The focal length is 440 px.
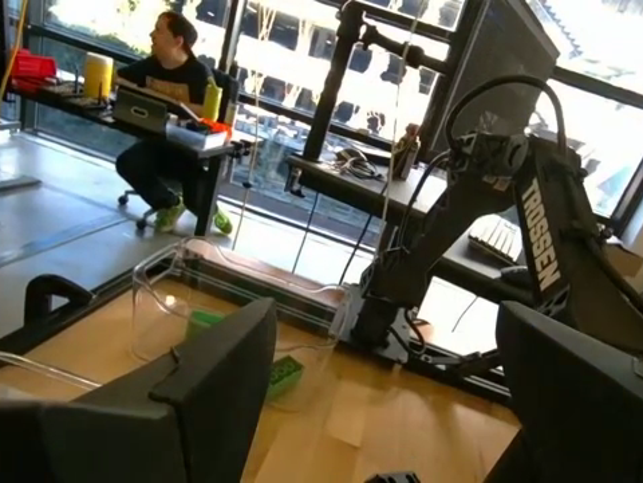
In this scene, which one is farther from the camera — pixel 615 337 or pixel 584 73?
pixel 584 73

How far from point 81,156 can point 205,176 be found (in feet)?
6.607

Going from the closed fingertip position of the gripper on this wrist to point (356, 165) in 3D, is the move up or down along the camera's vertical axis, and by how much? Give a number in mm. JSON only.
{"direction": "up", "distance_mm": 242}

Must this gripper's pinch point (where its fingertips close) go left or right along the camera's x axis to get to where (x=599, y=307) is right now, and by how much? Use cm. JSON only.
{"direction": "right", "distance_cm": 17.0}

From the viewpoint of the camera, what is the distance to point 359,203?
1.123 m

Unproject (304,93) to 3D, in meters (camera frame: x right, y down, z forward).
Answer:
(-0.123, -1.112, 3.278)

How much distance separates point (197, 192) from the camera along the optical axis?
2552mm

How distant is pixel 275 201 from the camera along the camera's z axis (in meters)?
3.460

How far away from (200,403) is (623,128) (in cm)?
376.7

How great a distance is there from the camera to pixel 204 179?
232.1cm

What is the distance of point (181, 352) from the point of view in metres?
0.077

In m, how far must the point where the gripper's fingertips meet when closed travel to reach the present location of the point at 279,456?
0.416

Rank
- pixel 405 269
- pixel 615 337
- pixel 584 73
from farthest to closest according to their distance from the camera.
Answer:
pixel 584 73, pixel 405 269, pixel 615 337

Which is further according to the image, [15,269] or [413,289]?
[15,269]

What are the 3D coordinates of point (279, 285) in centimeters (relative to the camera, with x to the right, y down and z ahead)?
(-7.1, 7.4, 74.6)

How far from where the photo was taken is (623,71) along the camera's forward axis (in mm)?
2878

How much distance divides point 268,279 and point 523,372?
0.683 meters

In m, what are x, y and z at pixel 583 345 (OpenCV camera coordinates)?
(0.048, 0.019, 0.076)

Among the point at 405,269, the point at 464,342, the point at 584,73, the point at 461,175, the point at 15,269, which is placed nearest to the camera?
the point at 461,175

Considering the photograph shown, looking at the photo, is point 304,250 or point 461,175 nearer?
point 461,175

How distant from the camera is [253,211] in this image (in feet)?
11.041

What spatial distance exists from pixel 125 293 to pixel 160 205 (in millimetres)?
2177

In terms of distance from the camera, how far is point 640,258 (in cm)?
275.2

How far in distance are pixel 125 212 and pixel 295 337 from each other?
2691mm

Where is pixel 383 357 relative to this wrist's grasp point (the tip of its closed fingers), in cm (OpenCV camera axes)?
(7.9, 15.8, 55.2)

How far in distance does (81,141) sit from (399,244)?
3743mm

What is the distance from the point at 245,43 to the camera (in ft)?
10.741
